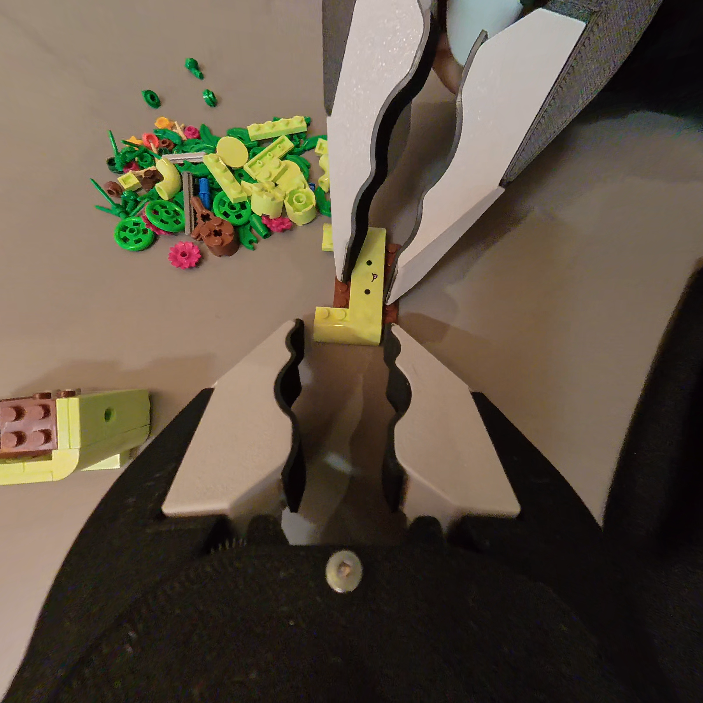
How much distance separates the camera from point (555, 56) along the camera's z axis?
3.55 inches

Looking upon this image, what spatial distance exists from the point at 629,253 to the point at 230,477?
0.232 meters

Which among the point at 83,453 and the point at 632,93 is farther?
the point at 632,93

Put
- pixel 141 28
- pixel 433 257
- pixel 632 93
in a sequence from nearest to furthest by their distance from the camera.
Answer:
pixel 433 257
pixel 141 28
pixel 632 93

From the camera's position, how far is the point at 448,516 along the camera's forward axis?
0.063m

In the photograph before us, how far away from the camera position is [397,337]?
0.120 m

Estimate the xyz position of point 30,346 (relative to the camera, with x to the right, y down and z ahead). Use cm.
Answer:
(-14.8, -0.2, 14.4)

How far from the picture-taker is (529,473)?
70mm

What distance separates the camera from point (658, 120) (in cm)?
20.7

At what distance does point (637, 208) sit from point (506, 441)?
0.664ft

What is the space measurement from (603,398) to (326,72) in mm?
188

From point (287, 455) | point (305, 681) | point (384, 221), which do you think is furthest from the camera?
point (384, 221)

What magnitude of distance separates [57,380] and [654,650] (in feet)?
0.865

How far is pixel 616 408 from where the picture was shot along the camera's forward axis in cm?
15.7

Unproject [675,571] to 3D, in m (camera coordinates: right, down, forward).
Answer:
(0.121, 0.082, 0.116)

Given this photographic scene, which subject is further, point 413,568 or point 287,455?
point 287,455

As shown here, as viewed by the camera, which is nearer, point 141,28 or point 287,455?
point 287,455

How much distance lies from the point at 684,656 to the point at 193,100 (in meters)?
0.337

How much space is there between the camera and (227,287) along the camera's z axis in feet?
0.521

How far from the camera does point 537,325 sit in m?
0.166

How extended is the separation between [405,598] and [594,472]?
0.149 m

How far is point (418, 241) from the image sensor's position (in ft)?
0.410

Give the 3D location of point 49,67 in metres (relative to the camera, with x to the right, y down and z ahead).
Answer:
(-0.175, -0.164, 0.184)
